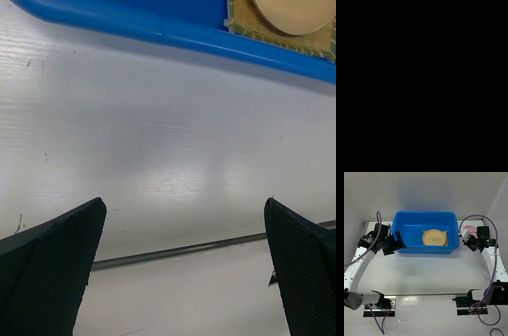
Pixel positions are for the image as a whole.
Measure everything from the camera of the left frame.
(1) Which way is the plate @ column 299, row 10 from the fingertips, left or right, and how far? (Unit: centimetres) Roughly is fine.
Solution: right: 15
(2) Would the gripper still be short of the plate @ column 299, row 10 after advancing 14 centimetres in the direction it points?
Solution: yes
